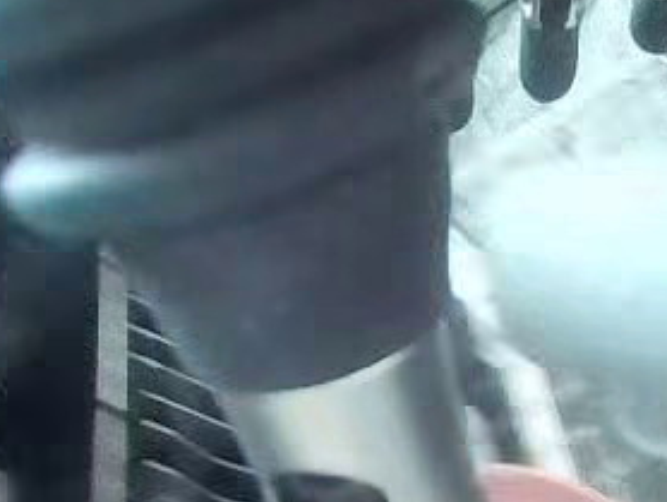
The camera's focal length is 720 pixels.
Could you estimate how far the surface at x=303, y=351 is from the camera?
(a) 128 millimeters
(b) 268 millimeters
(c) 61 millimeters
(c) 61 millimeters
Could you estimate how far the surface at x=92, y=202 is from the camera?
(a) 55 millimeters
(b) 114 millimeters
(a) 55 millimeters
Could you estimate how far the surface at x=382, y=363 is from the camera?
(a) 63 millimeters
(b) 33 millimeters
(a) 63 millimeters
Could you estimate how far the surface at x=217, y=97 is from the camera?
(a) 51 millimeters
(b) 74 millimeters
(a) 51 millimeters
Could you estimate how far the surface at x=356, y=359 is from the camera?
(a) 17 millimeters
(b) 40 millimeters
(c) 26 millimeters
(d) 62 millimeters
(d) 62 millimeters
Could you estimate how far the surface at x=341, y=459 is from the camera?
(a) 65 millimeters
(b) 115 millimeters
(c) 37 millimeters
(a) 65 millimeters
